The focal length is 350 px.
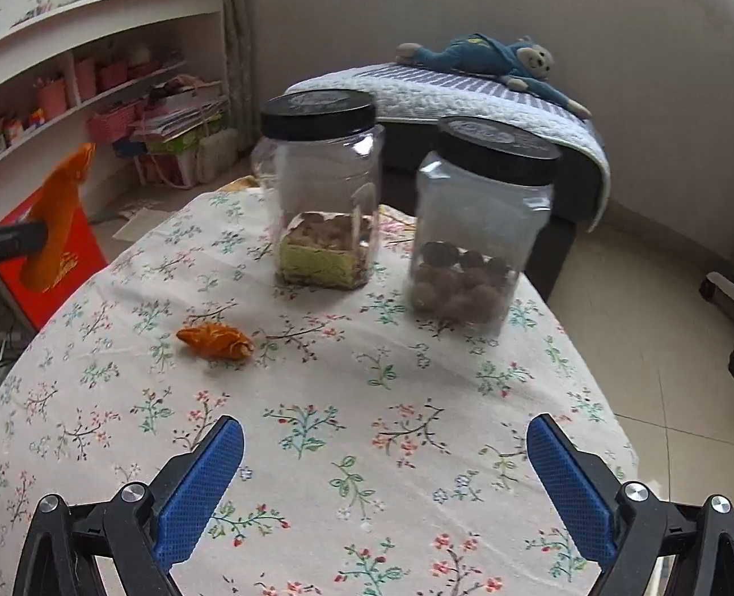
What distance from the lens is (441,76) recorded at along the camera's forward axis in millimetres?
618

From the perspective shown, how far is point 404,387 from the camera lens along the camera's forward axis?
25.2 cm

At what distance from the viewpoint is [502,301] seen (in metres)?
0.271

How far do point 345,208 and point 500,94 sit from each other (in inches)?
17.12

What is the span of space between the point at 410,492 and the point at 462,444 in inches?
1.94

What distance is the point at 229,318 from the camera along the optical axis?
0.295 metres

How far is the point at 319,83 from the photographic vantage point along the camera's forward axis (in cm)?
55.3

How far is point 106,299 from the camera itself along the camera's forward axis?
0.321 m

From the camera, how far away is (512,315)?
0.304m

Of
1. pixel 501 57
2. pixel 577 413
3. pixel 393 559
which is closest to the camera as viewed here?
pixel 393 559

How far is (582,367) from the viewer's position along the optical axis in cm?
28.4

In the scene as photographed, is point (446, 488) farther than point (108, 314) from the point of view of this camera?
No

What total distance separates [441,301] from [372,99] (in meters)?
0.174

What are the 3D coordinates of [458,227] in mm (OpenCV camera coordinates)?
(63, -50, 235)

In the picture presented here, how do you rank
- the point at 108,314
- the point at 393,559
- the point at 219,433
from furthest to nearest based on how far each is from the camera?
the point at 108,314
the point at 393,559
the point at 219,433

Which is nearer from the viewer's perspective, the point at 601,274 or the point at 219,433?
the point at 219,433

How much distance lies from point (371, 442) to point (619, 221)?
3.828 feet

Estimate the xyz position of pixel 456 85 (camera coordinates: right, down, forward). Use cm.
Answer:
(14.8, -37.3, 51.6)

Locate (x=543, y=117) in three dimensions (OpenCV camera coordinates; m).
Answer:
(0.254, -0.272, 0.420)

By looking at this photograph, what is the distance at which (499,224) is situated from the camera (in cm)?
22.1

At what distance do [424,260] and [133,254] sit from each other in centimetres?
36.9

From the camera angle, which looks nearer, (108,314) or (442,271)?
(442,271)

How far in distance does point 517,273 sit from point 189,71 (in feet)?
4.631
